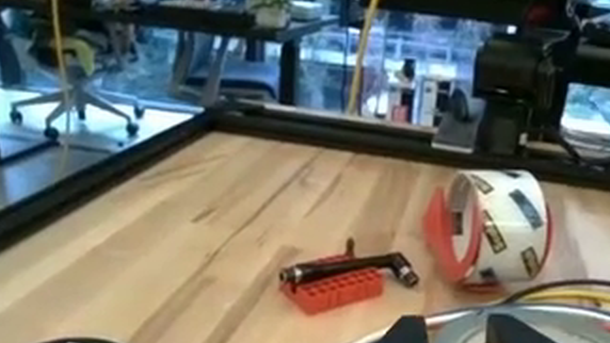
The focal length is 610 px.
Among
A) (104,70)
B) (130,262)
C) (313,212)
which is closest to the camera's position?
(130,262)

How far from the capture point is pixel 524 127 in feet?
2.33

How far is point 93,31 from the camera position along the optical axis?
10.812ft

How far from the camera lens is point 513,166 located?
714mm

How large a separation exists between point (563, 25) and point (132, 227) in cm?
65.2

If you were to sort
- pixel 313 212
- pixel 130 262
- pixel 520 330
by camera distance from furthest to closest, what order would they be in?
1. pixel 313 212
2. pixel 130 262
3. pixel 520 330

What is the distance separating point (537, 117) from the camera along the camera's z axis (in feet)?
2.34

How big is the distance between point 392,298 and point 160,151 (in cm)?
37.0

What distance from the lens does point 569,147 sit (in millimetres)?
712

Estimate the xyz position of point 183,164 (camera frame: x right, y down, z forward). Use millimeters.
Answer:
(-128, -5, 692)

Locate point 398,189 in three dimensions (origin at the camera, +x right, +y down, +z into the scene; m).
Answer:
(0.101, 0.020, 0.648)

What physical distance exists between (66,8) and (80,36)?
96.5 centimetres

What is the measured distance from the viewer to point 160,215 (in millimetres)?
557

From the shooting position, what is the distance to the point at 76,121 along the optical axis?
12.164 feet

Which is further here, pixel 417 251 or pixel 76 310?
pixel 417 251

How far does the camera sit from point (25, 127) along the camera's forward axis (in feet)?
11.82

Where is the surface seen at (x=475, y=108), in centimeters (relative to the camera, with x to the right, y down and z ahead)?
(24.0, -8.8, 84.5)

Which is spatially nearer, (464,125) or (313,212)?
(313,212)

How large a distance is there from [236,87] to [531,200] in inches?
108.91

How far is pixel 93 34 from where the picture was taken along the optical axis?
3.30m

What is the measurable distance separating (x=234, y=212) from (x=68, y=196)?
0.463ft

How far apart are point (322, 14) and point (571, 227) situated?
1.99 metres

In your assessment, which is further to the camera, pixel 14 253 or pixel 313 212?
pixel 313 212
